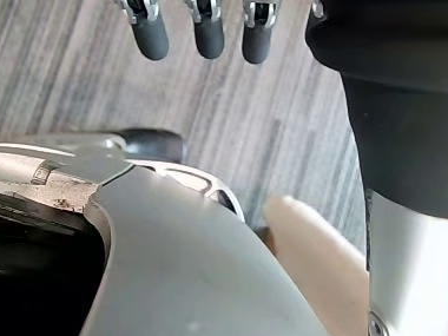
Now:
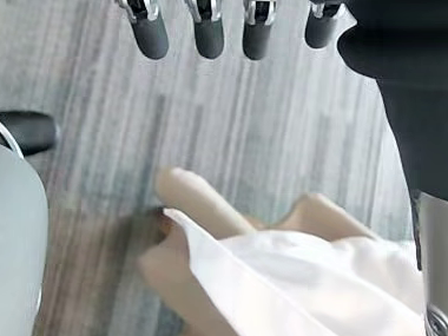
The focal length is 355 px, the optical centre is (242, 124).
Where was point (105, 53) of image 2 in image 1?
[230, 78]
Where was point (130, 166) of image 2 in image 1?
[242, 186]
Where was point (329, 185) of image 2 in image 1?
out of view
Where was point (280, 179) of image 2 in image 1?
hidden
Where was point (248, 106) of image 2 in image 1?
hidden
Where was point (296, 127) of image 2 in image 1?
hidden
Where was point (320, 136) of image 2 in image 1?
hidden
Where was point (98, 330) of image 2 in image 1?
out of view
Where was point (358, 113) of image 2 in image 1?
out of view
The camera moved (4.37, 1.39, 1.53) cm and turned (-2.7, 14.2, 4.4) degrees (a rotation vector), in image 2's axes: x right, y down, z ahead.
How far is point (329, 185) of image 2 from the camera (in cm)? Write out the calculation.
Match in image 1: out of view, so can't triangulate
Depth: about 77.3 cm
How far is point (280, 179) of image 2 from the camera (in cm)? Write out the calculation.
Match in image 1: hidden, so can't triangulate
Depth: about 72.5 cm
